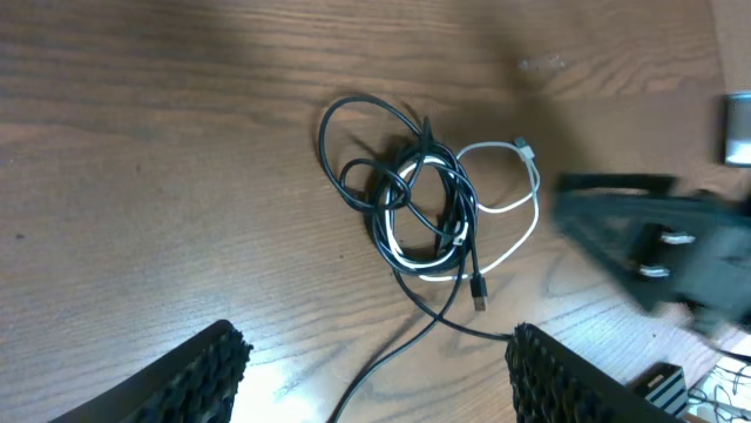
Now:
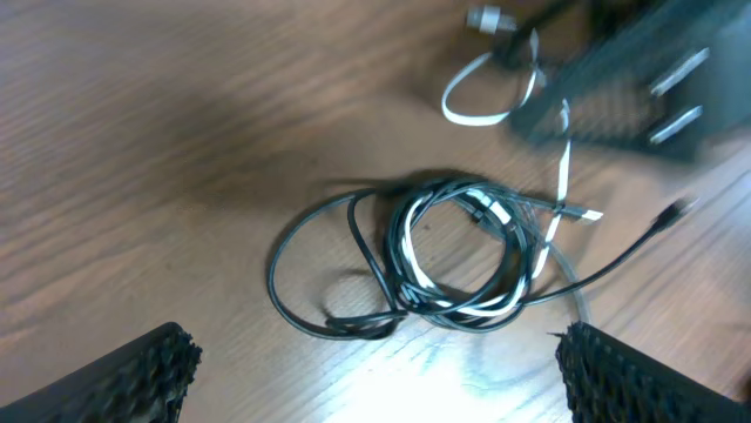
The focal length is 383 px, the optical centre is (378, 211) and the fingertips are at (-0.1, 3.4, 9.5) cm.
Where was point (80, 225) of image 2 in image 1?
[61, 81]
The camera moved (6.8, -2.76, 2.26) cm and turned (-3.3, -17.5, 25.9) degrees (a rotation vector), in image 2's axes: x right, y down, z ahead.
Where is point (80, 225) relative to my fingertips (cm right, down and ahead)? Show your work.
Match in image 1: (61, 81)
Lens distortion: small
Corrected for the turn = (61, 81) rotated by (3.3, 17.5, -25.9) degrees = (195, 186)
Shift in x = 195 - 80 = 115 px
Pixels from centre = 195 - 378 = -183 px
Depth = (focal length * move right - pixels from centre * move ahead) / shift = (383 * 6.8 - (-183) * 2.26) / 115 = (2604.4 - (-413.58)) / 115 = 3017.98 / 115 = 26.2 cm
Right of the camera: about -20.7 cm
Down from the camera: about 0.9 cm
From the fingertips = (right, down, depth) - fingertips = (-20.7, 0.9, 26.2) - (-0.1, 3.4, 9.5) = (-20.6, -2.5, 16.7) cm
Between the fingers? no
